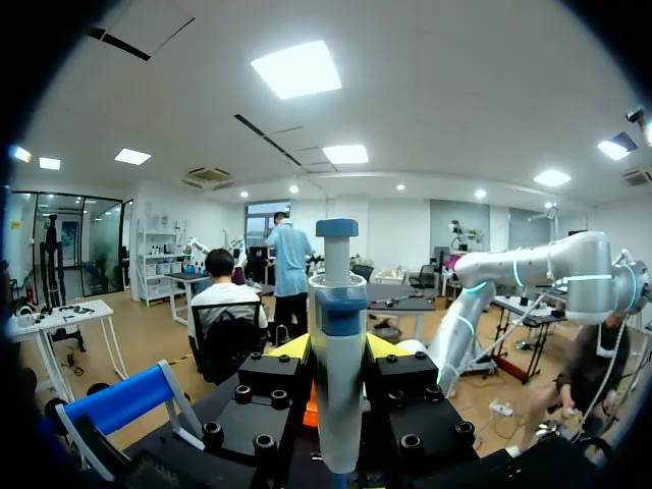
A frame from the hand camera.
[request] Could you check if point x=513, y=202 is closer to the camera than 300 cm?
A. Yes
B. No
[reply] B
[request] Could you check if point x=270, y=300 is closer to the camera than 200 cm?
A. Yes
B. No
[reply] B
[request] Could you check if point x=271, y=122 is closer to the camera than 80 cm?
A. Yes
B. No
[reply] B
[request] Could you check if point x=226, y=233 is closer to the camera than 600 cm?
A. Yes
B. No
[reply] A
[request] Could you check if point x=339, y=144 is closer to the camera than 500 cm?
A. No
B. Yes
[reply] B
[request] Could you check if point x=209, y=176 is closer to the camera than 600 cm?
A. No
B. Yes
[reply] B
